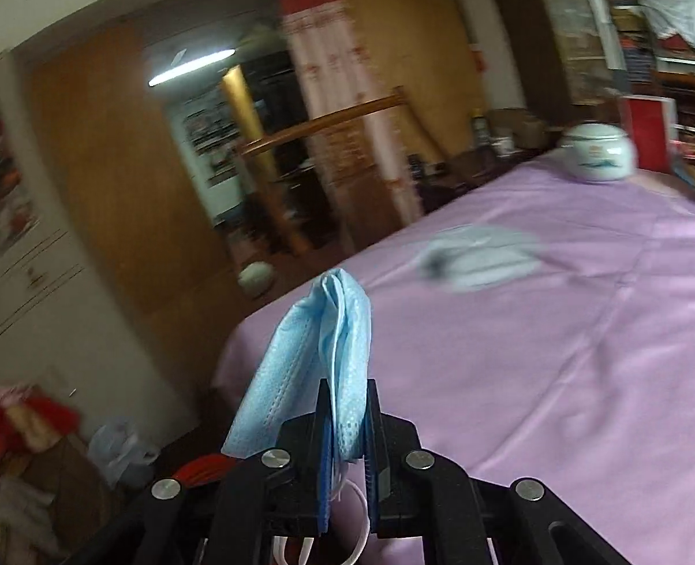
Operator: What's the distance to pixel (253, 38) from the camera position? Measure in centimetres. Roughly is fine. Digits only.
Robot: 253
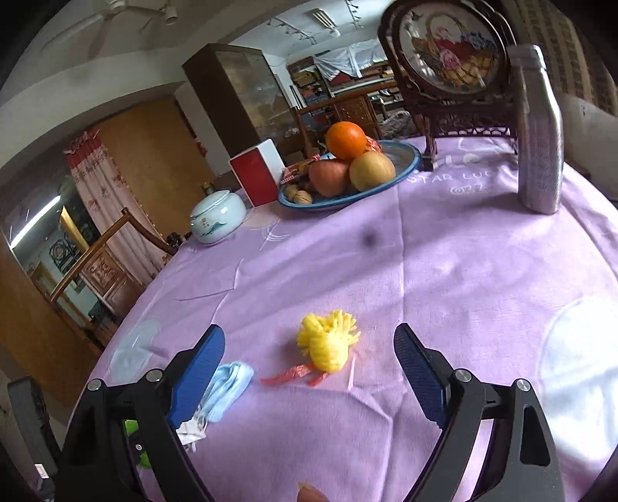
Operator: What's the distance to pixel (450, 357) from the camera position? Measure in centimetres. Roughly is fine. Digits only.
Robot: 14
